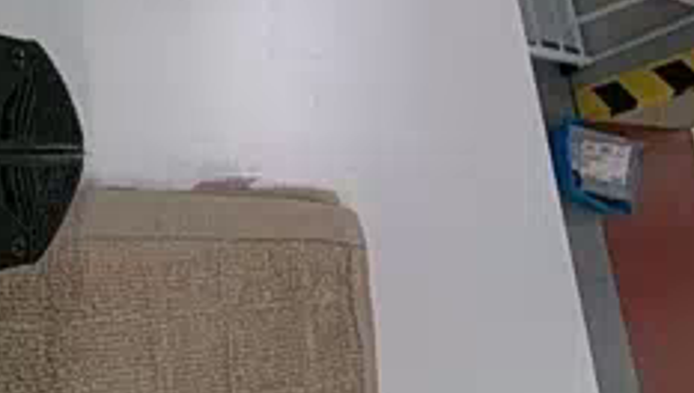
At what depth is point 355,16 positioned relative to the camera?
314mm

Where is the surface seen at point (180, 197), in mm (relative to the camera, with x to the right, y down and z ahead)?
(-59, 0, 223)

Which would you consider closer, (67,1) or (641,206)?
(67,1)

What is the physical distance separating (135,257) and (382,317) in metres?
0.121

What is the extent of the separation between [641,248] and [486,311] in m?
2.025

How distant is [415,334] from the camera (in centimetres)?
30.0

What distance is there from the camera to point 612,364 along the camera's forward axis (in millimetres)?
1889

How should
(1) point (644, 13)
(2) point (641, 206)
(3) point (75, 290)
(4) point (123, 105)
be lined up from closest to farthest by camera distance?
(3) point (75, 290)
(4) point (123, 105)
(1) point (644, 13)
(2) point (641, 206)

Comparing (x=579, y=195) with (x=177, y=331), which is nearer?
(x=177, y=331)

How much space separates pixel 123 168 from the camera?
22.9 centimetres

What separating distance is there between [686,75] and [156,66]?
190.1cm

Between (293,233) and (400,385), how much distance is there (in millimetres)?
89

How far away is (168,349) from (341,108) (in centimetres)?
13.7

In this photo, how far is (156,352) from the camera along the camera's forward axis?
0.209 metres

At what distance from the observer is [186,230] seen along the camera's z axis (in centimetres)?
22.3

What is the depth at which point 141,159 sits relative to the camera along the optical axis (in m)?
0.234

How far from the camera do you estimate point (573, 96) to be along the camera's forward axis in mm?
2052

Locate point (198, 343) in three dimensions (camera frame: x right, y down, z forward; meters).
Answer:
(-0.051, 0.050, 0.219)

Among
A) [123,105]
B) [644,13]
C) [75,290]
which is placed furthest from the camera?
[644,13]

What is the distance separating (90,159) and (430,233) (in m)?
0.165

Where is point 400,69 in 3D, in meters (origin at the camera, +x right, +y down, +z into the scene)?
(0.026, -0.064, 0.325)

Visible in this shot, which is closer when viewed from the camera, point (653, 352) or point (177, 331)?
point (177, 331)

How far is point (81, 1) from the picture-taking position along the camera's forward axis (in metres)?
0.230
